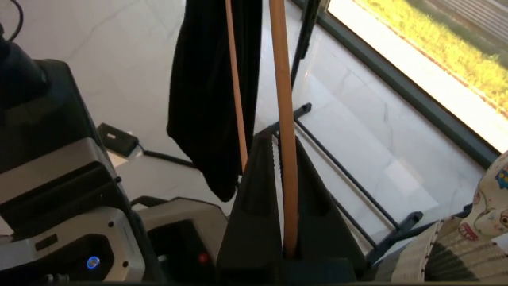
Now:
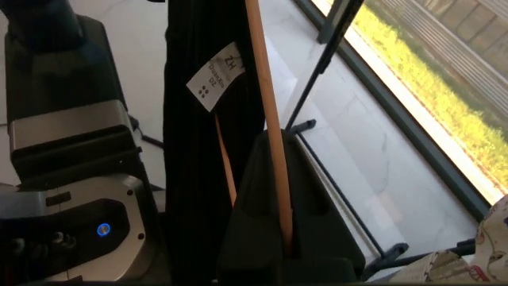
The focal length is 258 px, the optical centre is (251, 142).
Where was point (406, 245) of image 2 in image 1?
[421, 214]
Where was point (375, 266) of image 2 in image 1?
[390, 239]
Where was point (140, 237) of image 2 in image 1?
[124, 265]
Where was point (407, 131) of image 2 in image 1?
[408, 96]
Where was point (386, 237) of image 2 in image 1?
[399, 208]
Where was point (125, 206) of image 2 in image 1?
[107, 238]
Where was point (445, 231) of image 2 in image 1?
[461, 193]
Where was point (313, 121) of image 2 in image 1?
[309, 105]
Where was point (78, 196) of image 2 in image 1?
[64, 236]
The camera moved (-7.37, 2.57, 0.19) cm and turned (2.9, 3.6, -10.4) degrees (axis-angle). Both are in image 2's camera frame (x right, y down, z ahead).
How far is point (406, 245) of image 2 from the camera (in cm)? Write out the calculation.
In image 1: (421, 214)
Lens distortion: small
Without the rotation = (421, 214) rotated by (-2.9, -3.6, 10.4) degrees = (385, 253)
Shift in x = 385 − 406 = -21 px
Pixels from centre = 385 − 251 = 134 px
Depth = (focal length × move right − pixels from centre × move ahead) ÷ shift = (258 × (-7.37) − 134 × 0.19) ÷ (-21) = (-1901.46 − 25.46) ÷ (-21) = -1926.92 ÷ (-21) = 91.8 cm
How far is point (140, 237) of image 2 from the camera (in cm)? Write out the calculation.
In image 1: (124, 265)
Lens distortion: small
Without the rotation = (124, 265) rotated by (-2.9, -3.6, 10.4) degrees = (77, 258)
Shift in x = 77 − 140 = -63 px
Pixels from centre = 77 − 251 = -174 px
Depth = (focal length × move right − pixels from centre × move ahead) ÷ shift = (258 × (-7.37) − (-174) × 0.19) ÷ (-63) = (-1901.46 − (-33.06)) ÷ (-63) = -1868.4 ÷ (-63) = 29.7 cm
